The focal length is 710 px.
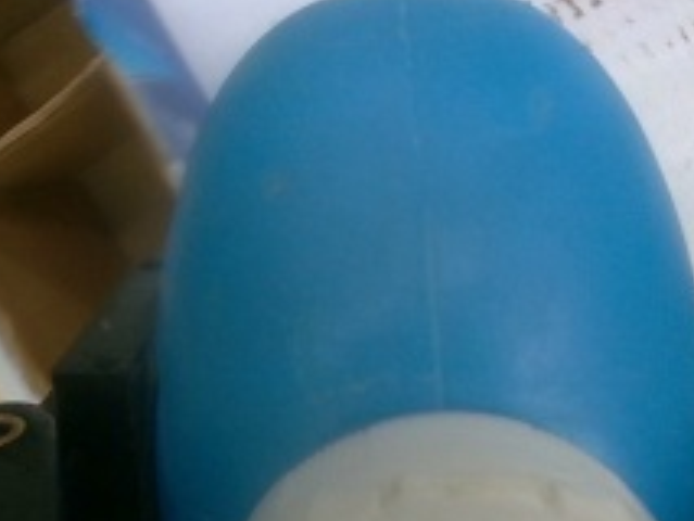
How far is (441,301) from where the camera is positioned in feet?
0.216

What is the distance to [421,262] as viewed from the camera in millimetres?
67

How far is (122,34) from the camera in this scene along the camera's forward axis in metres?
0.296

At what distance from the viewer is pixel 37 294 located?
0.319 metres

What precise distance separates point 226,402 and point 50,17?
41.6 centimetres

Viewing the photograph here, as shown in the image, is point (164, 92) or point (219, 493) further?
point (164, 92)

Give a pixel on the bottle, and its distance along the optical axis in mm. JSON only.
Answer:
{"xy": [434, 258], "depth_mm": 67}

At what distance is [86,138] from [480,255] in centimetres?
31.6

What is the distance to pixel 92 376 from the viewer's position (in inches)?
2.85

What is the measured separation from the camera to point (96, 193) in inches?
16.82

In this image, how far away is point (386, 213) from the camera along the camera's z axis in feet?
0.224

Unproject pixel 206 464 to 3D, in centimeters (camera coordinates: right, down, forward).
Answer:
(-1.4, 2.0, 6.9)

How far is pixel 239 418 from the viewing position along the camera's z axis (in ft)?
0.220

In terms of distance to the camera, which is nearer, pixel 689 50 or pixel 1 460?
pixel 1 460

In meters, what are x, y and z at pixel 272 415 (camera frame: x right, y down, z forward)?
(-0.007, 0.014, 0.066)

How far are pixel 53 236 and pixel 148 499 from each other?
12.39 inches

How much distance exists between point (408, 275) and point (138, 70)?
0.248 metres

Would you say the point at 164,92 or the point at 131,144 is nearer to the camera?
the point at 164,92
